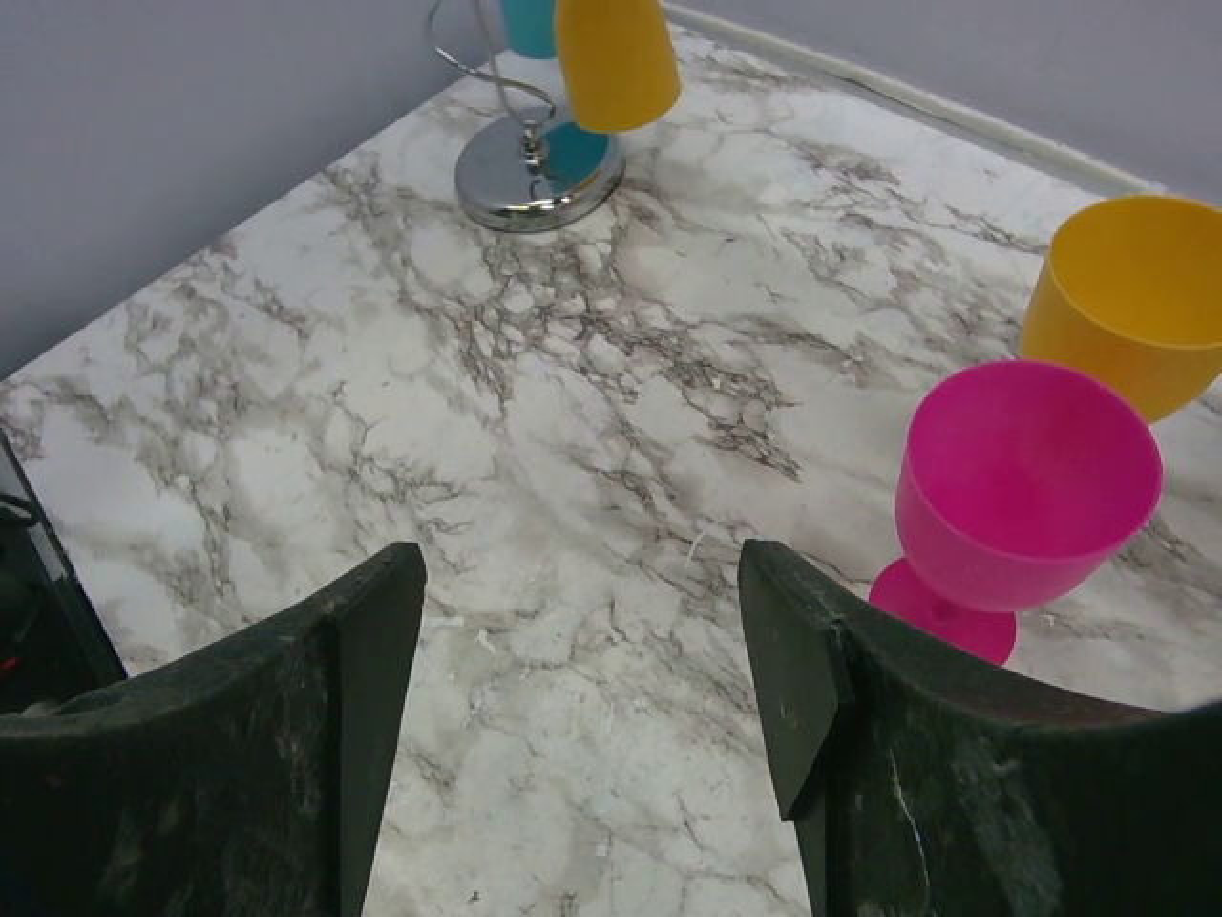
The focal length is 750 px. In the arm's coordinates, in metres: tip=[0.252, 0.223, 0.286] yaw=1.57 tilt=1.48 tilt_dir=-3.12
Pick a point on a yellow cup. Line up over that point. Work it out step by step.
Yellow cup: at (1127, 300)
Going straight down, the gripper lands at: (681, 801)
Gap right in the image ≈ 0.221 m
Gap up in the image ≈ 0.174 m
Image right, in the arm's axes = (cos(yaw), sin(yaw)) = (cos(1.57), sin(1.57)) = (0.001, 1.000)
Image up, in the arm's axes = (-sin(yaw), cos(yaw)) = (-1.000, 0.001)
Move = gap right · image right + gap up · image up = 0.221 · (0.001, 1.000) + 0.174 · (-1.000, 0.001) = (-0.174, 0.221) m
Goal = tip + move = (0.252, 0.223) + (-0.174, 0.221) = (0.078, 0.444) m
Distance to move = √((-0.174)² + 0.221²) = 0.281 m
Lined up already (within 0.02 m)? 0.281 ≥ 0.02, so no
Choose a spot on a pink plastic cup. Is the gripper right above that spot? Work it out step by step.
Pink plastic cup: at (1033, 467)
Going straight down, the gripper lands at: (681, 801)
Gap right in the image ≈ 0.163 m
Gap up in the image ≈ 0.102 m
Image right, in the arm's axes = (cos(yaw), sin(yaw)) = (cos(1.57), sin(1.57)) = (0.001, 1.000)
Image up, in the arm's axes = (-sin(yaw), cos(yaw)) = (-1.000, 0.001)
Move = gap right · image right + gap up · image up = 0.163 · (0.001, 1.000) + 0.102 · (-1.000, 0.001) = (-0.102, 0.163) m
Goal = tip + move = (0.252, 0.223) + (-0.102, 0.163) = (0.150, 0.386) m
Distance to move = √((-0.102)² + 0.163²) = 0.192 m
Lined up (within 0.02 m)? 0.192 ≥ 0.02, so no
